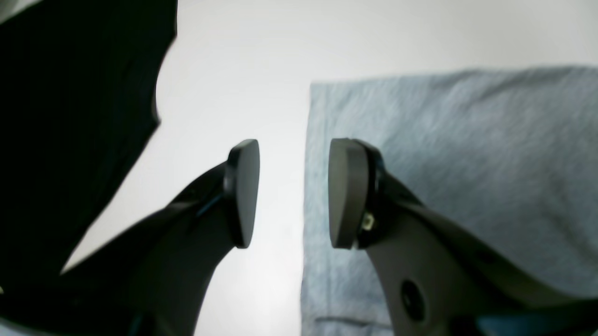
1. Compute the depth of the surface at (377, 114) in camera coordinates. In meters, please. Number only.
0.257
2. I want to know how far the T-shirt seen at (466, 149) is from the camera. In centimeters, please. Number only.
22.8
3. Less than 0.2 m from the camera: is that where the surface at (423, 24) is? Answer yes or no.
No
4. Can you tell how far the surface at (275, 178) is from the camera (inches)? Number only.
10.6
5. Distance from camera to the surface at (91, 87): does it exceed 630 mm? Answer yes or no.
No
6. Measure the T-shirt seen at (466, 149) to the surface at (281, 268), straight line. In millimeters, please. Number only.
204
